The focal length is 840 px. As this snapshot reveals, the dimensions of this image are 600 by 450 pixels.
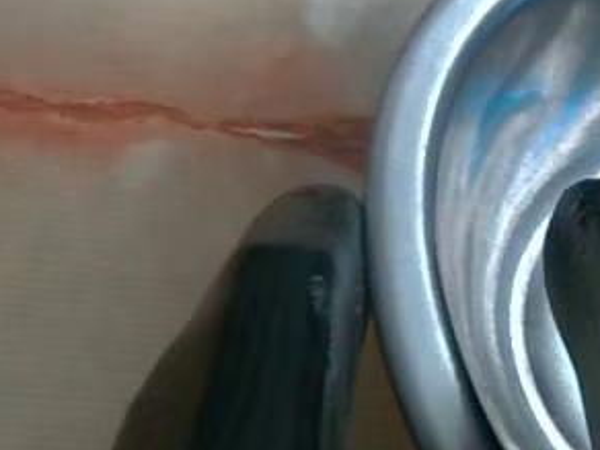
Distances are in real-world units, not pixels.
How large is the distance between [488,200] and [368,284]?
0.166 ft

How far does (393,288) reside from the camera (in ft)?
0.297

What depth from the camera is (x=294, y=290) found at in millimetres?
74

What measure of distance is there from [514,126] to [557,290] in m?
0.044

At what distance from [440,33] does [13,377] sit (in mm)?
78

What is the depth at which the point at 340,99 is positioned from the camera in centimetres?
15.6

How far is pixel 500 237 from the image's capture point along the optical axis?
13.9 cm

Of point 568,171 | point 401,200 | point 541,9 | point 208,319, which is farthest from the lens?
point 568,171

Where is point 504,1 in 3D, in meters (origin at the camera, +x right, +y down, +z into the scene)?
(0.029, -0.032, 0.115)

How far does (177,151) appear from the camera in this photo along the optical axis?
0.148m

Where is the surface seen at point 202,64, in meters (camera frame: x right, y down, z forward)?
(-0.018, -0.030, 0.157)

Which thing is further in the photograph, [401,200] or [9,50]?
[9,50]

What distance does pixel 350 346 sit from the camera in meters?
0.077

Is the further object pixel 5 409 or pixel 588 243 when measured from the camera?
pixel 5 409

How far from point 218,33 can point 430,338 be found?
94 millimetres

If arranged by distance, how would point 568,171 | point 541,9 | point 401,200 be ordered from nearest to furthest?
point 401,200
point 541,9
point 568,171

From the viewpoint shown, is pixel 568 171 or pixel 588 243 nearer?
pixel 588 243

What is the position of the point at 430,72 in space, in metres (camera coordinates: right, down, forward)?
(0.017, -0.020, 0.107)

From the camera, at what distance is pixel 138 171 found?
145 mm

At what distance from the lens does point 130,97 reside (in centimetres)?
15.2

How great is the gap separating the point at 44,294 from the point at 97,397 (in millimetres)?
19

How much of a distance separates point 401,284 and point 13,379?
6.4cm

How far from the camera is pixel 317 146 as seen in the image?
0.151m
